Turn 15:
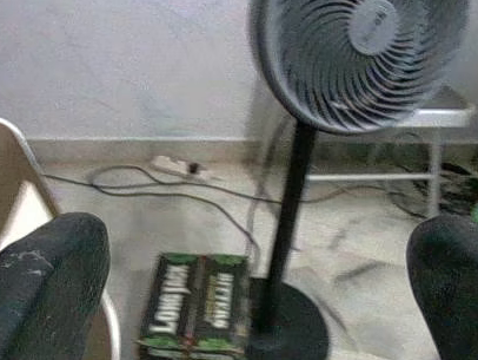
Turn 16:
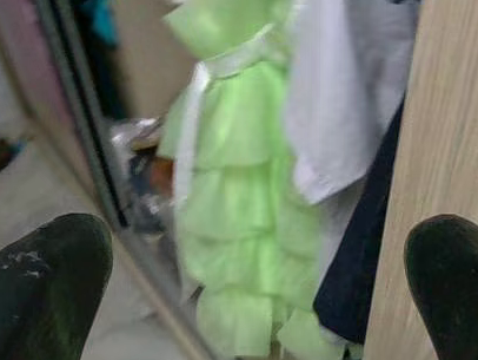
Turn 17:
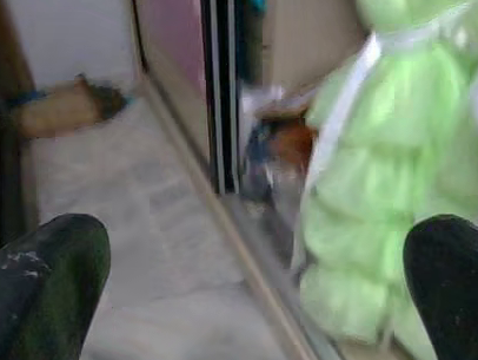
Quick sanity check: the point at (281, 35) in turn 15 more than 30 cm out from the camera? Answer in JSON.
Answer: {"result": true}
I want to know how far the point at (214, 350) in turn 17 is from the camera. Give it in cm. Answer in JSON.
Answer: {"result_cm": 91.2}
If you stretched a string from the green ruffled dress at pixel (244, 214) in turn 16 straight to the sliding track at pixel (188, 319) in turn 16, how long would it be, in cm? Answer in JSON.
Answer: {"result_cm": 37.6}
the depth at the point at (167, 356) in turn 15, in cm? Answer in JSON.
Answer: {"result_cm": 79.6}
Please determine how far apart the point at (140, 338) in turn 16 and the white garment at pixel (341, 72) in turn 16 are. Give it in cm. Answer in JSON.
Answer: {"result_cm": 78.2}
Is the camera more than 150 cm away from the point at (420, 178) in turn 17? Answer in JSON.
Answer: {"result": false}
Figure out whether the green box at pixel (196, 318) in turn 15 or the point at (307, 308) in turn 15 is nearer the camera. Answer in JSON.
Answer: {"result": "green box at pixel (196, 318) in turn 15"}
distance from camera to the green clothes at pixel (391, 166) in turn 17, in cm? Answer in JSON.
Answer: {"result_cm": 62.7}
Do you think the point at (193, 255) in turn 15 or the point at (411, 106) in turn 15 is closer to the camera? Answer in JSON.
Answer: {"result": "point at (411, 106) in turn 15"}
